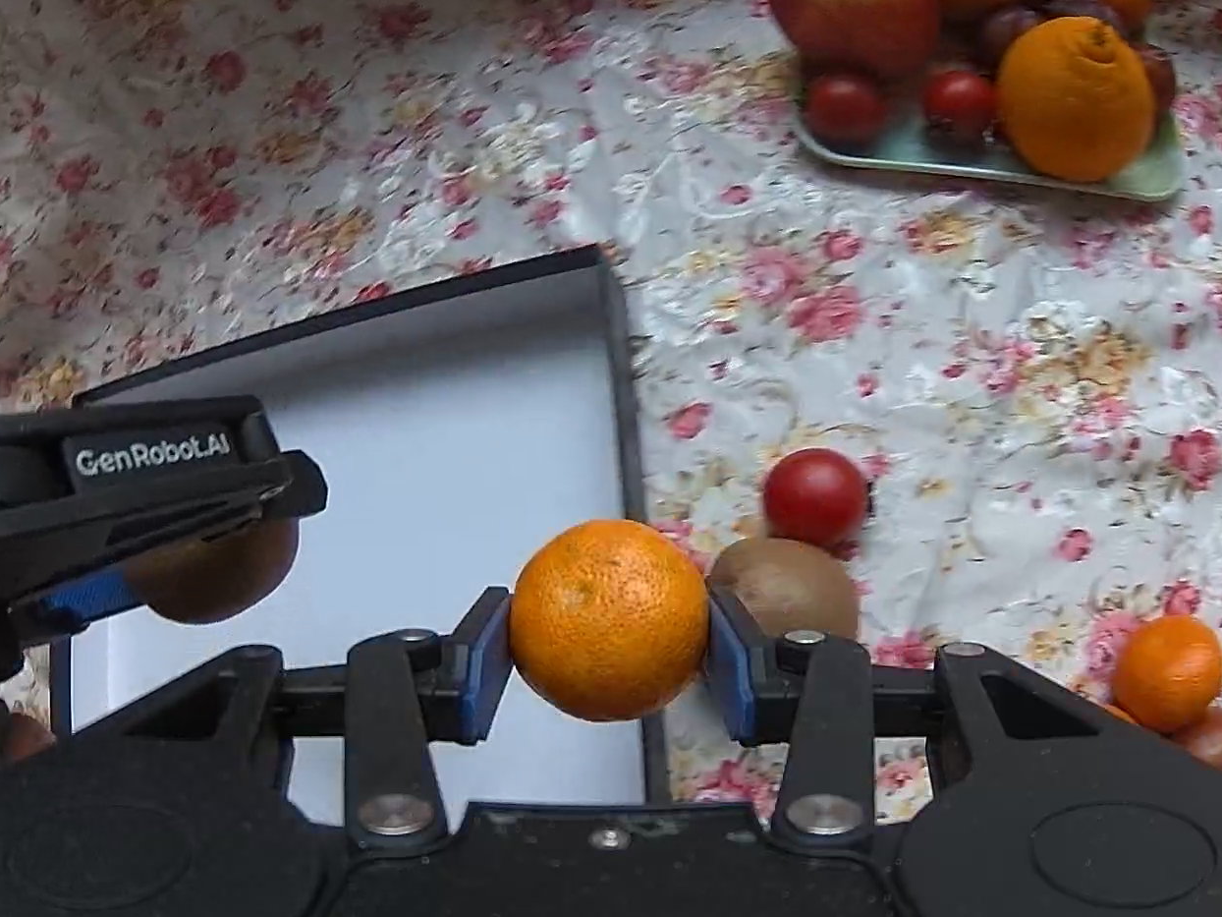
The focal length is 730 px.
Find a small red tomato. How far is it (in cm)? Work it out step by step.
Position in the image: (816, 495)
Edge pixels: (763, 481), (868, 512)
Span in the image = √((868 - 763)² + (512 - 481)²) = 109 px
Actual span ≈ 3.6 cm
Depth = focal length · actual span / span in the image = 730 · 3.6 / 109 = 24.1 cm
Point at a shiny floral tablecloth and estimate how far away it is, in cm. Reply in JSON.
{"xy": [1037, 371], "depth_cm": 24.0}
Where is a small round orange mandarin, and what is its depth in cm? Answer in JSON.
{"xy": [607, 633], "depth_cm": 10.8}
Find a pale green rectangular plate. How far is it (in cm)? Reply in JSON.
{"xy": [910, 154], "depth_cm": 28.0}
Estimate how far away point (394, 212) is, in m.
0.36
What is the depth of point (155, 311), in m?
0.40
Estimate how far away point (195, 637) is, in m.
0.31
